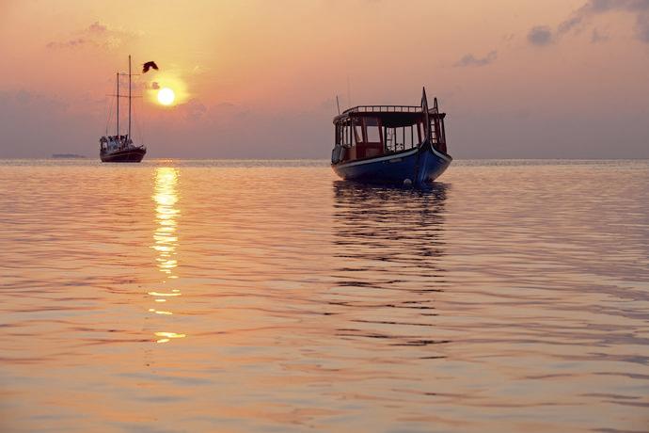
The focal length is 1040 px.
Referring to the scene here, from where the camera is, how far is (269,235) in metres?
26.9

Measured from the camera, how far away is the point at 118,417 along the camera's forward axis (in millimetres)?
7922

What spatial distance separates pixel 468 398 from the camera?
8500 millimetres

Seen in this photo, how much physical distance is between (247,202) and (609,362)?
124 ft

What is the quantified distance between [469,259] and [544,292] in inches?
206

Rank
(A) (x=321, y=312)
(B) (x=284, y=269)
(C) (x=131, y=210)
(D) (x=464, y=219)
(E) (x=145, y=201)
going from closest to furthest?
1. (A) (x=321, y=312)
2. (B) (x=284, y=269)
3. (D) (x=464, y=219)
4. (C) (x=131, y=210)
5. (E) (x=145, y=201)

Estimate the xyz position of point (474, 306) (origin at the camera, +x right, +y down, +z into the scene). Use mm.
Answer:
(1997, 1196, 13875)

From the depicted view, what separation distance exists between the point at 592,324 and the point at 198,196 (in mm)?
44544

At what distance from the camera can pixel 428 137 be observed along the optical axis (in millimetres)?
59938

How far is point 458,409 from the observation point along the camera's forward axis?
8125mm

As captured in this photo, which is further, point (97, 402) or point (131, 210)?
point (131, 210)

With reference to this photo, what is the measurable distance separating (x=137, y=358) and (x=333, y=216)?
1018 inches

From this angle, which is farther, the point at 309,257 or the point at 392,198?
the point at 392,198

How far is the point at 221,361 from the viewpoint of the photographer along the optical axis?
10062mm

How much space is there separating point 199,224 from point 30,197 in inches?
891

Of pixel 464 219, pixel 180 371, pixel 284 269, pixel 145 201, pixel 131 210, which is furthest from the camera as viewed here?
pixel 145 201

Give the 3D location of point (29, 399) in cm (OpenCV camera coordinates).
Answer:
(-242, 150, 854)

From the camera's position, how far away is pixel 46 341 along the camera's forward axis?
11.2m

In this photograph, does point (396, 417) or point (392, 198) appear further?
point (392, 198)

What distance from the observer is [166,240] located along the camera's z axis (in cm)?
2531

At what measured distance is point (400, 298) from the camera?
14680 millimetres

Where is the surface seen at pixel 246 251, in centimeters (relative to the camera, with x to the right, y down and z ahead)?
(-166, 75, 2223)

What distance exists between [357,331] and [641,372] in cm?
336
